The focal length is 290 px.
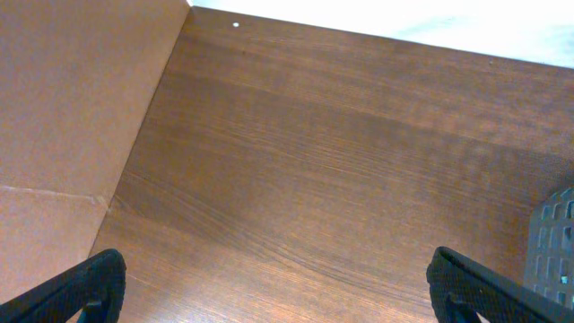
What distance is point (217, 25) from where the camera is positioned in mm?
575

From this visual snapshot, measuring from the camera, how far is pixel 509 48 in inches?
17.93

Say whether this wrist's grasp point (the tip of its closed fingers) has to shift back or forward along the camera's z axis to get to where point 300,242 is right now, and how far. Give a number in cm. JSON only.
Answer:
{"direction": "forward", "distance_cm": 36.1}

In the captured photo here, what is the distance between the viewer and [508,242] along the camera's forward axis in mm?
413

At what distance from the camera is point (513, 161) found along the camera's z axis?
43.7 cm

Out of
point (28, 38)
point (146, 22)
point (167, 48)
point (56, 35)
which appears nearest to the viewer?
point (28, 38)

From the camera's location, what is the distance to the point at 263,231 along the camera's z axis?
46.9 centimetres

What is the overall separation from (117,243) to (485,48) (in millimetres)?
699

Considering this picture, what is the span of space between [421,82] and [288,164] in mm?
264

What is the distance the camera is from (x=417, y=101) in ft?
1.576

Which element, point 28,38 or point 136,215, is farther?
point 136,215

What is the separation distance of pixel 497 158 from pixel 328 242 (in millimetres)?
289

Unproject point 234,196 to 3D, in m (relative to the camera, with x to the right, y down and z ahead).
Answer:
(-0.089, 0.058, 0.490)

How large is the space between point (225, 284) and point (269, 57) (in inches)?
15.81

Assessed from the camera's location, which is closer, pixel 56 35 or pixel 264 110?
pixel 56 35

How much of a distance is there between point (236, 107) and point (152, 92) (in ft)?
0.563

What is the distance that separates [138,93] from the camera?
1.712 feet

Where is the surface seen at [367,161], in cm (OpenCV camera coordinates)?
(12.8, -0.1, 47.0)

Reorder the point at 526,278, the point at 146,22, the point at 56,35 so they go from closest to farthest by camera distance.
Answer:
the point at 56,35
the point at 526,278
the point at 146,22

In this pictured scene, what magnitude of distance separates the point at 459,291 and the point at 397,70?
0.480 metres

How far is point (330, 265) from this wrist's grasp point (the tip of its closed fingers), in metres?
0.374

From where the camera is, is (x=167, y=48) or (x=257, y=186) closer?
(x=257, y=186)

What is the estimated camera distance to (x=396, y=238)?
17.21 inches

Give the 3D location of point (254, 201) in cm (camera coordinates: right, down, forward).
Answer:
(-5.5, 6.5, 48.3)

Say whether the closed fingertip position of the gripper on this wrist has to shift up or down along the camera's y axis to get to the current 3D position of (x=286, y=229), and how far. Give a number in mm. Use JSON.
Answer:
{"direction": "down", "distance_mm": 73}

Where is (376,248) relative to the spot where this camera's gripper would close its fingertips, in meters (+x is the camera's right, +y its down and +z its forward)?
(0.135, 0.096, 0.343)

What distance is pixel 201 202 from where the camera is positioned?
0.497m
